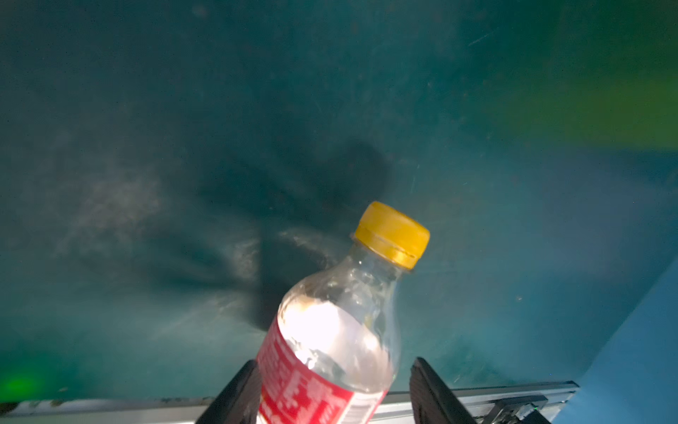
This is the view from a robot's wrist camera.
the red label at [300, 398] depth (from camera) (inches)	4
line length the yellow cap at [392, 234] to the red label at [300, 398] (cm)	7
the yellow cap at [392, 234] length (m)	0.03
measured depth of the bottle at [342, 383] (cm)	9
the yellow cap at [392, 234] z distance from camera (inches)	4
